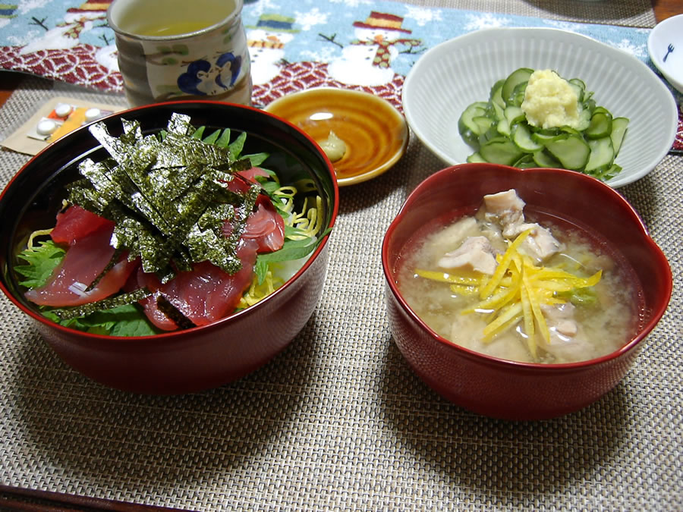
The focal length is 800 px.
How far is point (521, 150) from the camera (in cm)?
43.0
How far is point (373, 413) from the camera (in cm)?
34.8
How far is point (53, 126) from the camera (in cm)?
47.8
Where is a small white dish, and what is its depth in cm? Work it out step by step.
Location: (539, 50)
Edge pixels: (407, 75), (674, 105)
Span in the image = sqrt((674 - 407)**2 + (105 - 75)**2) = 269 px
Physical span ~ 16.1 cm
Distance = focal length * physical span / span in the image = 800 * 16.1 / 269 = 47.9 cm
